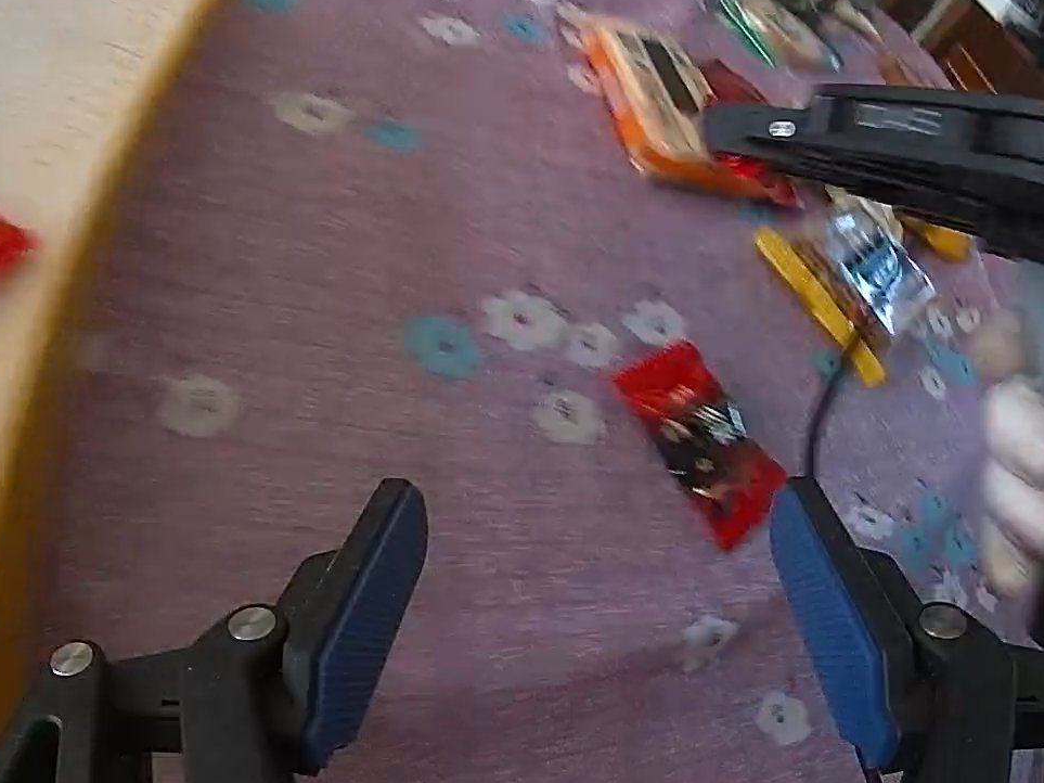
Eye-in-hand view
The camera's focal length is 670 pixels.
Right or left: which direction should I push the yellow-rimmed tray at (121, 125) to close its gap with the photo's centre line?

Right.

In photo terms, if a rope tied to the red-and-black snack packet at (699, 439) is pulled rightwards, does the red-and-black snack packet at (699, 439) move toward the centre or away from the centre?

Away from the centre.

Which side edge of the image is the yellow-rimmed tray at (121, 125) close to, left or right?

Left.

